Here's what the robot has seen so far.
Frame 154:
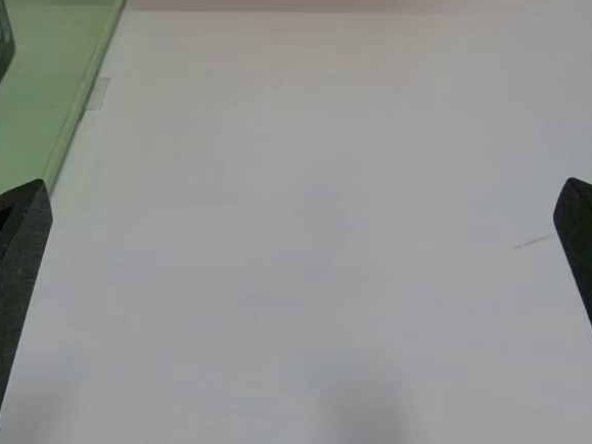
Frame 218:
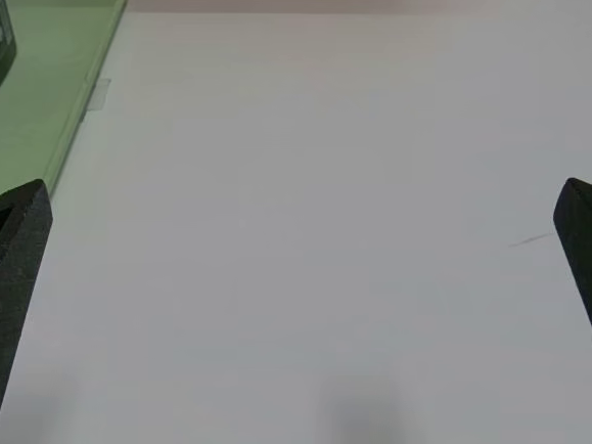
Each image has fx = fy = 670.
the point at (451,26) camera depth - 0.422m
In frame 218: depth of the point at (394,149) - 0.321m
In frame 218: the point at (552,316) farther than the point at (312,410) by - 0.036m
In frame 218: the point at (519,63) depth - 0.388m
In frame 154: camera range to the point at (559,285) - 0.259m
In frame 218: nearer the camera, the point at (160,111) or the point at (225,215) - The point at (225,215)
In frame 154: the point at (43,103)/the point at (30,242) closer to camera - The point at (30,242)
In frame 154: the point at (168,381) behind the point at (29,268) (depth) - 0.112m
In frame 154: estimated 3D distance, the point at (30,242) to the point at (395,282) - 0.172m
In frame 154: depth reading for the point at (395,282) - 0.255m
